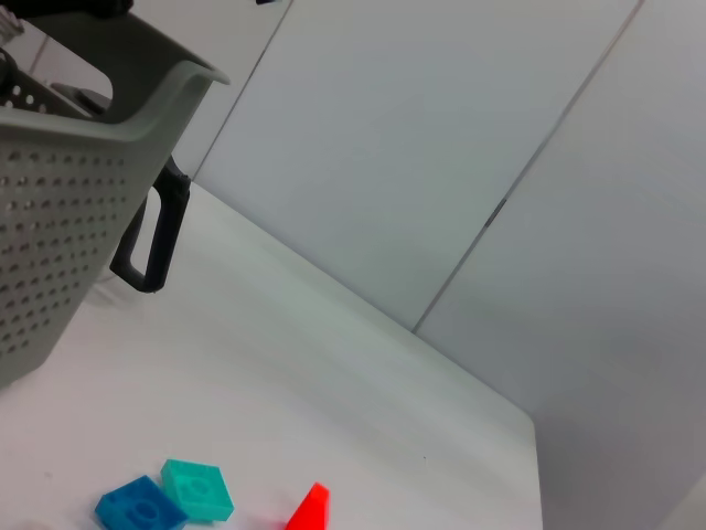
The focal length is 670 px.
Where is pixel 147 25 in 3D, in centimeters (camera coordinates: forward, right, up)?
(37.4, -10.9, 13.5)

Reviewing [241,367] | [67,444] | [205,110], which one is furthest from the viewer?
[205,110]

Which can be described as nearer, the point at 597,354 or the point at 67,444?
the point at 67,444

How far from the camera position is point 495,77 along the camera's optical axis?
86.8 centimetres

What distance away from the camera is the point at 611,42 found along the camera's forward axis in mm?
831

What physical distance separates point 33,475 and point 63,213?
0.400 ft

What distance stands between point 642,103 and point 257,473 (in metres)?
0.67

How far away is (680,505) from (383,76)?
668 mm

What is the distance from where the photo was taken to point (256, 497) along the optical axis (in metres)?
0.39

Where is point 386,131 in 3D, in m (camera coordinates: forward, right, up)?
(0.910, 0.055, 0.187)

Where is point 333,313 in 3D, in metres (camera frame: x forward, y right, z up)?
(0.789, -0.014, -0.051)

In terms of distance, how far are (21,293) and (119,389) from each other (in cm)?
13.1

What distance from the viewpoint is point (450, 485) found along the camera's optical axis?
1.817ft

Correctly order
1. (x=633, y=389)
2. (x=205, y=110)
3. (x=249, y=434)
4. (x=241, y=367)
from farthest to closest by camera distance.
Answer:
(x=205, y=110) > (x=633, y=389) > (x=241, y=367) > (x=249, y=434)

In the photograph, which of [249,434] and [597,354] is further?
[597,354]

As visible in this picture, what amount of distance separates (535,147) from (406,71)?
19.7cm

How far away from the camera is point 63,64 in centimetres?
81.1

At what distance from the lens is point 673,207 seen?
824 millimetres

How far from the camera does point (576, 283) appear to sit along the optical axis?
0.86 meters

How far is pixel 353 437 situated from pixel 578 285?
17.85 inches

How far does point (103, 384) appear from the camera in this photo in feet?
1.32

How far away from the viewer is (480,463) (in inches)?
25.01

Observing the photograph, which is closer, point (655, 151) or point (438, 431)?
point (438, 431)
